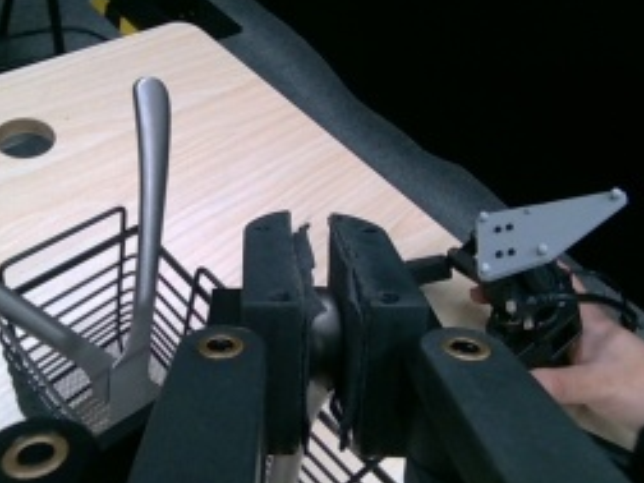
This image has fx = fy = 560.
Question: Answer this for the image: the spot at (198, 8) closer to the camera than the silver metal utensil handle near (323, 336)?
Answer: no

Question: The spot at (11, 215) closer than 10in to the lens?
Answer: no

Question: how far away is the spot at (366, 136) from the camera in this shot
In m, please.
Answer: 1.435m

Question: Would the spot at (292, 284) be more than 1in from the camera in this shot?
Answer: yes

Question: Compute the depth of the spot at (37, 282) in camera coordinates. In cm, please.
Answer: 23.1cm

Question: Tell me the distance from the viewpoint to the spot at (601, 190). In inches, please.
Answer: 46.1in

